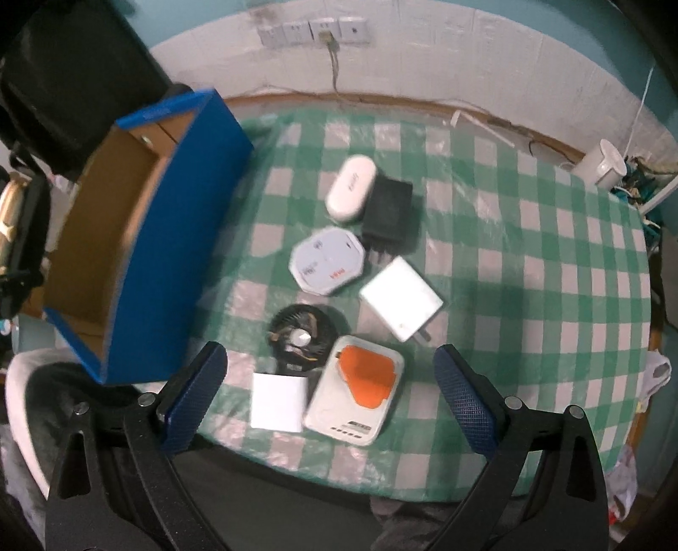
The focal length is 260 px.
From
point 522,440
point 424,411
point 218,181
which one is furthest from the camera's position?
point 218,181

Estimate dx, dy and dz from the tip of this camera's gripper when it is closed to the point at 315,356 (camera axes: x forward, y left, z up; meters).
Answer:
(0.087, 0.012, -0.034)

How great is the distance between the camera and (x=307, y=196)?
10.87 inches

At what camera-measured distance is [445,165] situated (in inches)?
10.31

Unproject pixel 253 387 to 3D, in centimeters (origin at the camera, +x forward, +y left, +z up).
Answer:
(21.1, 6.6, -10.0)

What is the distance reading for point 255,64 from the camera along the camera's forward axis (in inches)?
27.15

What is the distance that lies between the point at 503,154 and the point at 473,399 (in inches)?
11.94

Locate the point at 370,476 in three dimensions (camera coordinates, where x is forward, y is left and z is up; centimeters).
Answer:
(18.5, -3.9, -18.5)

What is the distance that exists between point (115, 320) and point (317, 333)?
0.583ft

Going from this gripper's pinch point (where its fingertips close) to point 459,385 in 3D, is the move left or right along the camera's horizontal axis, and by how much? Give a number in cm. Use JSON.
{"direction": "right", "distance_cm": 4.8}

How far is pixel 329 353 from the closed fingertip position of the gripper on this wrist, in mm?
96

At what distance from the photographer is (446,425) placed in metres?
0.202

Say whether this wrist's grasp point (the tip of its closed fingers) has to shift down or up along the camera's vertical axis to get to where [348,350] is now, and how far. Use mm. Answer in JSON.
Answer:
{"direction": "down", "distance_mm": 28}

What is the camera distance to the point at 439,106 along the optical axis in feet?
2.321

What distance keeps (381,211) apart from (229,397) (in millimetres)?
233

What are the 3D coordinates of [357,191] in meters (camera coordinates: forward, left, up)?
(0.248, -0.028, 0.082)

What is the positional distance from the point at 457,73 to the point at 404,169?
0.646 meters

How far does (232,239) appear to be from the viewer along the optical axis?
0.909ft

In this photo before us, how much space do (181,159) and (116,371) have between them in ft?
0.678

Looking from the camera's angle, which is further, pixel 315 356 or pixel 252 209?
pixel 252 209

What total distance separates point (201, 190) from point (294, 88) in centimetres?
81.8

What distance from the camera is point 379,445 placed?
7.90 inches

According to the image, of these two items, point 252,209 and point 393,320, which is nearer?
point 393,320

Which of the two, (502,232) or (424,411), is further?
(502,232)

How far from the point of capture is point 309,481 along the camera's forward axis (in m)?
0.195

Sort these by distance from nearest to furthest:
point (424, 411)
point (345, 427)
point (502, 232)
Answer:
point (345, 427)
point (424, 411)
point (502, 232)

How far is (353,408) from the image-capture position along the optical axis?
0.643ft
